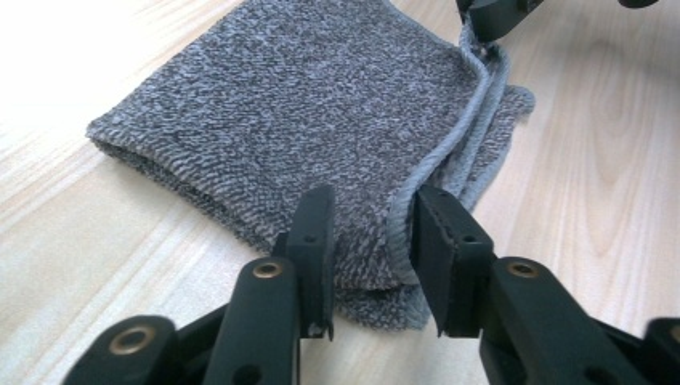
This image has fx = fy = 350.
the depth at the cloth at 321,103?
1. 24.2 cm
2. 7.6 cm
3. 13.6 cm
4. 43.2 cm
3.
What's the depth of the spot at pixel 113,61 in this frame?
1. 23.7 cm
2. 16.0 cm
2.
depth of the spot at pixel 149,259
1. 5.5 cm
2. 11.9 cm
2.
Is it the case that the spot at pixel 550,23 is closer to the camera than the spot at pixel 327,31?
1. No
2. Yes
1.
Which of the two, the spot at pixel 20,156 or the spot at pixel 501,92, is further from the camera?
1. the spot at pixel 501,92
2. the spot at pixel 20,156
1.
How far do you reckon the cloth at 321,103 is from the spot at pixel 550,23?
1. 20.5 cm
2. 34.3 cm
1.
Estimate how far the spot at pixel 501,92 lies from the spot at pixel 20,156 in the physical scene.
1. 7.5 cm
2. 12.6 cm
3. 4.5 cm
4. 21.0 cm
4.
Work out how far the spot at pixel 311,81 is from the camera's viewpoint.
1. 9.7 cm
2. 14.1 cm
2.
